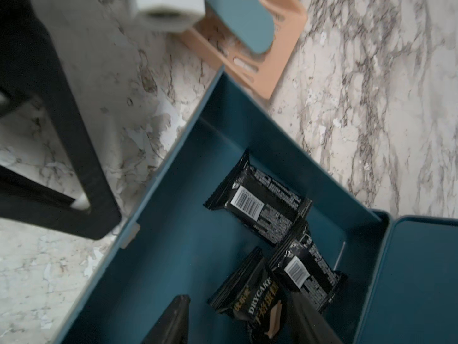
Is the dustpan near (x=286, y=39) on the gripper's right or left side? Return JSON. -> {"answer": "right"}
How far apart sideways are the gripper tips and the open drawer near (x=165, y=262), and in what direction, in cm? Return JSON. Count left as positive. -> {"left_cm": 5}
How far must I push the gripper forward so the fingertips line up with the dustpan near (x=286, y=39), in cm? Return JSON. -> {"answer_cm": 15}
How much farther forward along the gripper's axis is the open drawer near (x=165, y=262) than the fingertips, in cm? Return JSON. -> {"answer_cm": 5}
